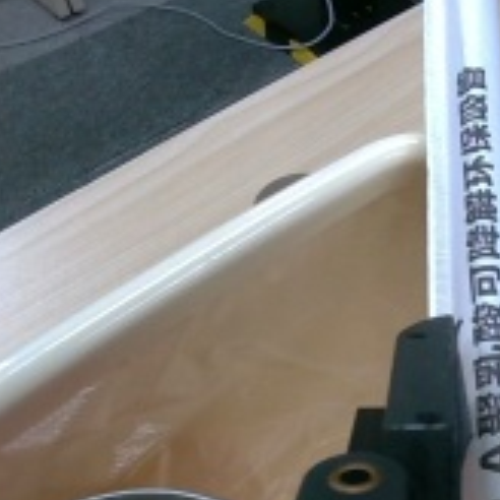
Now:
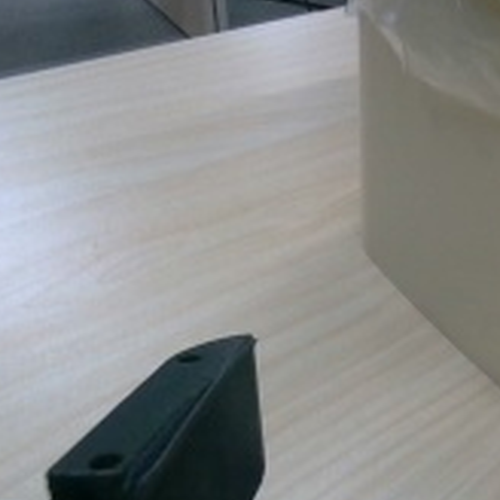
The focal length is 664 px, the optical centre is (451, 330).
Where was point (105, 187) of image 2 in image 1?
out of view
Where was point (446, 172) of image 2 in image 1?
out of view
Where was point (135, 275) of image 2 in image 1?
out of view
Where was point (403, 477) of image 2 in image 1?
out of view
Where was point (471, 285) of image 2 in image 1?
out of view
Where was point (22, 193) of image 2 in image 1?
out of view
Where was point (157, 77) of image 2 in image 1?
out of view
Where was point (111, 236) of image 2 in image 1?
out of view
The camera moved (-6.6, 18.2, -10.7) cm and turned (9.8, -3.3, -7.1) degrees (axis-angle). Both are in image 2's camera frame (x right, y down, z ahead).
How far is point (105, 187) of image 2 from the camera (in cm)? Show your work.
Match in image 1: out of view, so can't triangulate
Depth by eye ≈ 29.7 cm
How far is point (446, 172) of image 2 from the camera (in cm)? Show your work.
Match in image 1: out of view, so can't triangulate
Depth by eye ≈ 21.8 cm
